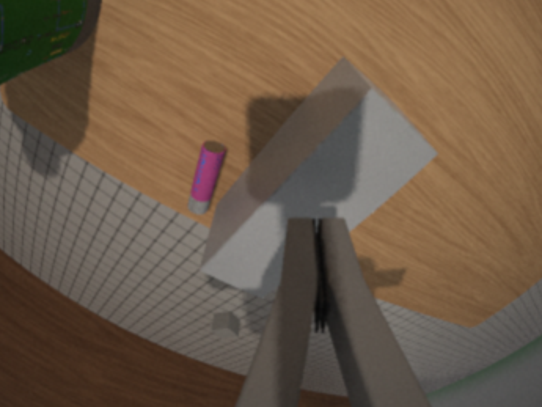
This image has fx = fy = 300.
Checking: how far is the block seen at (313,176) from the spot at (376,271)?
16.9 cm
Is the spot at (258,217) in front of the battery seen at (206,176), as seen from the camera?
yes
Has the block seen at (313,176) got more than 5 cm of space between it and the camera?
yes
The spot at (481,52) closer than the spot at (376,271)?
yes
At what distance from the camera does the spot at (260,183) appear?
14.6 cm
